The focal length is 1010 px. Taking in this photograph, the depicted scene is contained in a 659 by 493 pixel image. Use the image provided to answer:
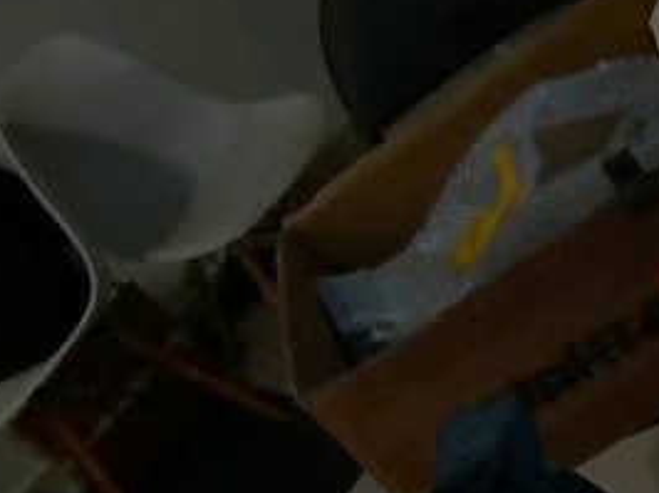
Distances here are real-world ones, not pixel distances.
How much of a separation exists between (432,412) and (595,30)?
38.7 cm

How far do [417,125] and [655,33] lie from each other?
211mm

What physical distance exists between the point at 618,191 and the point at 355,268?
1.149 feet

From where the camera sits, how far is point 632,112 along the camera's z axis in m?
0.60

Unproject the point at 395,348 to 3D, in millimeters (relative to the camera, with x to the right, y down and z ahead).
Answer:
(40, 61, 604)

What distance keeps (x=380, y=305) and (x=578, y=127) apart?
0.847 feet

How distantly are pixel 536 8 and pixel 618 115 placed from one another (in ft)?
1.05

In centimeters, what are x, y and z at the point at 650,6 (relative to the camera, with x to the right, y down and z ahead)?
(26.4, -19.7, 83.3)

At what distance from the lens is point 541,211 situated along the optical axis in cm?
58.6

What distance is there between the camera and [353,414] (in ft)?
2.04

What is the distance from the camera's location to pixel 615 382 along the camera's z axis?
0.63 m

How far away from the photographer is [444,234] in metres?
0.61

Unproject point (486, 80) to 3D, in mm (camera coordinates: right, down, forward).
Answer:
(132, -137, 850)

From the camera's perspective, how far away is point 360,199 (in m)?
0.87

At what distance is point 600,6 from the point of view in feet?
2.73

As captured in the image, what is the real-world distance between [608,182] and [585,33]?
295 millimetres

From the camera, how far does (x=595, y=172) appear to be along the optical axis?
0.58 meters

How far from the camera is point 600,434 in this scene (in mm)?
646
